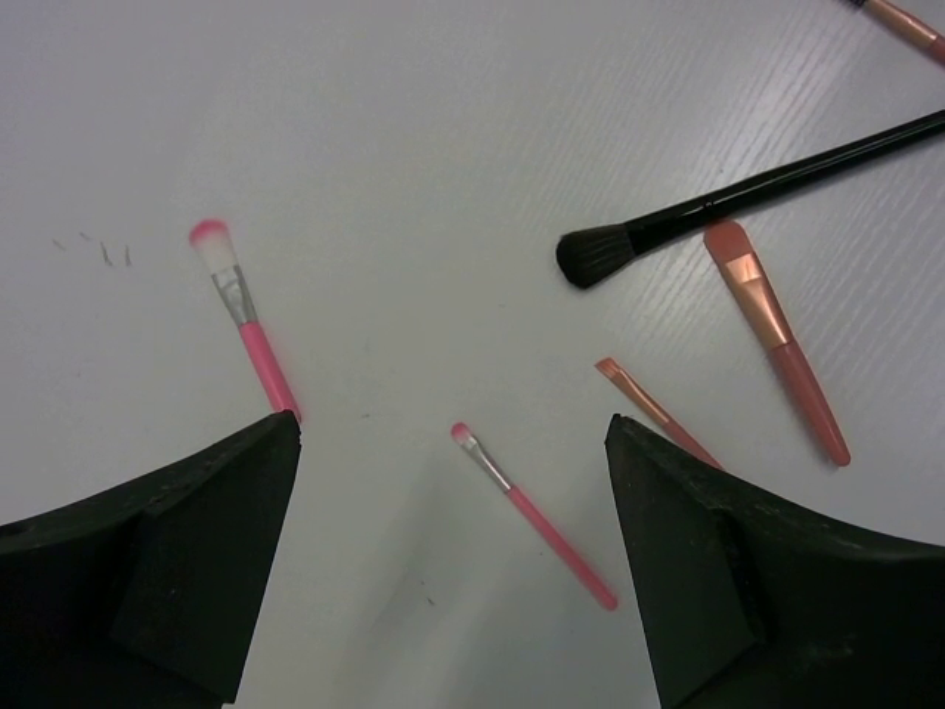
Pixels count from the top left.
If the arm is centered on the larger pink brush at (244,324) and needs to be centered on the small pink brush at (532,514), does it move right or left in the camera view? -> right
If a sideways scanning beam hits the larger pink brush at (244,324) after the black brush at (739,197), is it travelling toward the left or right? -> left
Within the frame, could more equal-width items be lined up side by side to the right of the black brush at (739,197) than to its left? -> no
